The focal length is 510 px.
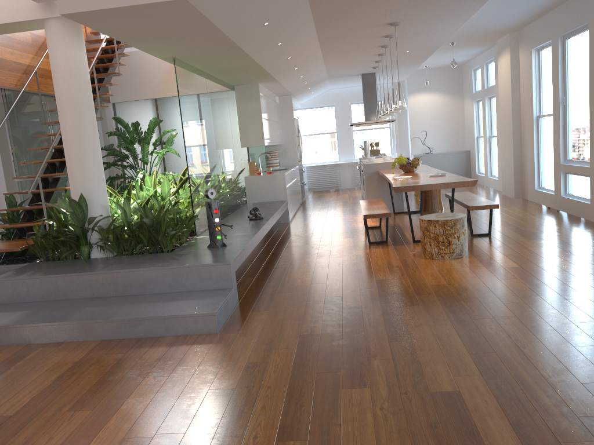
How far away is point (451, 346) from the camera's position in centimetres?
303

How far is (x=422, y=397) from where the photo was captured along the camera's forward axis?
2.48 metres

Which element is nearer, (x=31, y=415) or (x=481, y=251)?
(x=31, y=415)

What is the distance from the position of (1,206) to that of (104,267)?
509 centimetres

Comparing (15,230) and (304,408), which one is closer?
(304,408)

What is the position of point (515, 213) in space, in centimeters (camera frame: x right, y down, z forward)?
(309, -13, 728)

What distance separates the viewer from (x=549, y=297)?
371 centimetres

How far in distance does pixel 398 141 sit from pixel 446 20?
22.9 ft

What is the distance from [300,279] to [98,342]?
6.19 ft

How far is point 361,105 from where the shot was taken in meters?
13.1

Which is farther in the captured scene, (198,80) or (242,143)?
(242,143)

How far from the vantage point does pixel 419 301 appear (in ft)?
12.8

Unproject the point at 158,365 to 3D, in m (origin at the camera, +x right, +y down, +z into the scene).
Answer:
(-0.85, 0.88, 3.16)

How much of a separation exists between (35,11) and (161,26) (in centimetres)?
141

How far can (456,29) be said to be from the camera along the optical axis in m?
6.67

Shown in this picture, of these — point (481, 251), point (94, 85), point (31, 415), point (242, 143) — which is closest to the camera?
point (31, 415)

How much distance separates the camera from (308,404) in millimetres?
2514

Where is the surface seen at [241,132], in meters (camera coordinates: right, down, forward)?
(-0.90, -1.46, 8.30)

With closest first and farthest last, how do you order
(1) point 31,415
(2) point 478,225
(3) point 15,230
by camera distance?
1. (1) point 31,415
2. (3) point 15,230
3. (2) point 478,225

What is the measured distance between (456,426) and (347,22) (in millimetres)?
4640

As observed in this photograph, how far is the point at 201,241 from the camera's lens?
5227mm

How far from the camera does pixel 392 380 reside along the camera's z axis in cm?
268

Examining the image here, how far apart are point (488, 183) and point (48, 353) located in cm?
933
